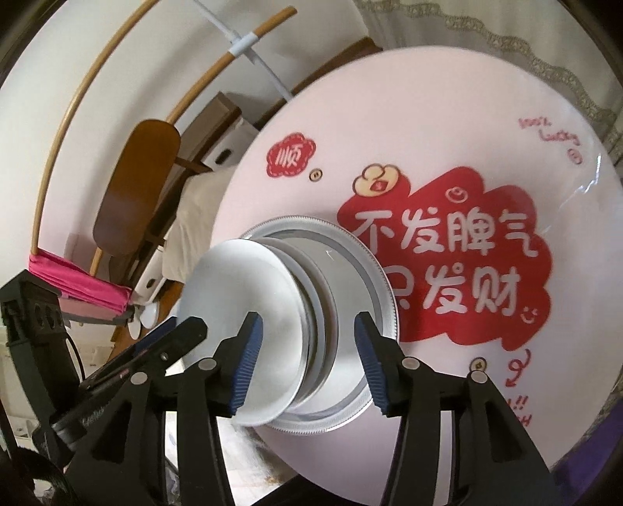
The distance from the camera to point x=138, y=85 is 719 mm.
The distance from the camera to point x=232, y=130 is 950 mm.
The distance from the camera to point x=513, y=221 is 153 mm.
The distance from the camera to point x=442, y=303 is 175 mm.
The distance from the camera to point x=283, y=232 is 214 mm.
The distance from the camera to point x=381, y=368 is 76 mm.
